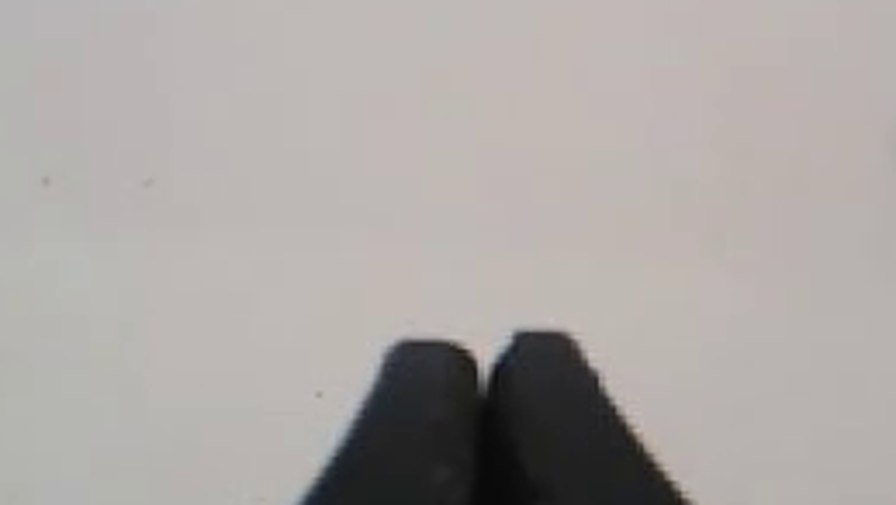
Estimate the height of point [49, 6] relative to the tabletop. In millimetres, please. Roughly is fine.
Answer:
Point [49, 6] is 0 millimetres above the tabletop.
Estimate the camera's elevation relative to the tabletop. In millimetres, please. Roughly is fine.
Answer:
The camera is 268 millimetres above the tabletop.
